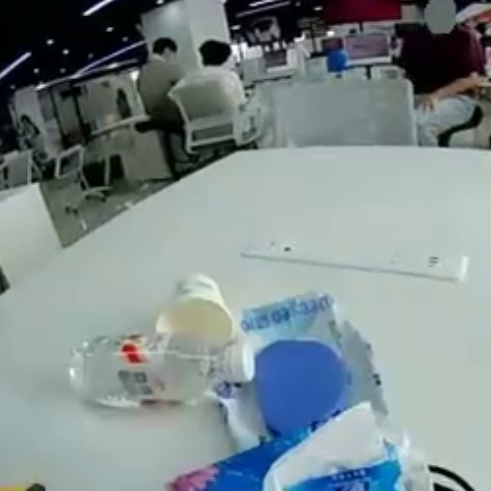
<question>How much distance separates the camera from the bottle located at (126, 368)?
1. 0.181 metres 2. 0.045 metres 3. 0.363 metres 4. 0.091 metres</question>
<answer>3. 0.363 metres</answer>
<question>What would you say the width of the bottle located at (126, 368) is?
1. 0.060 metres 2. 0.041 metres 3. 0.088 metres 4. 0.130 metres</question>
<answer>1. 0.060 metres</answer>
